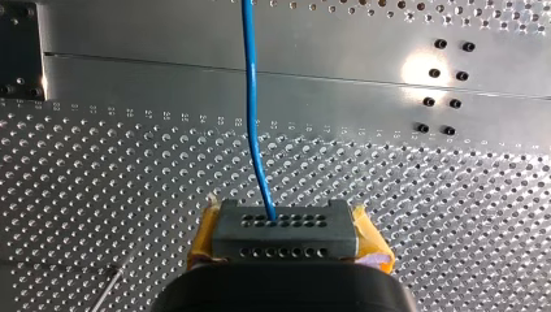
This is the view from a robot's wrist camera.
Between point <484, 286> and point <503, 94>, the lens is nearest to point <503, 94>.
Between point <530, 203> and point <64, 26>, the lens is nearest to point <64, 26>.
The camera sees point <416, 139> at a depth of 44.5 cm.
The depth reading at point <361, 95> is 42.9 cm.
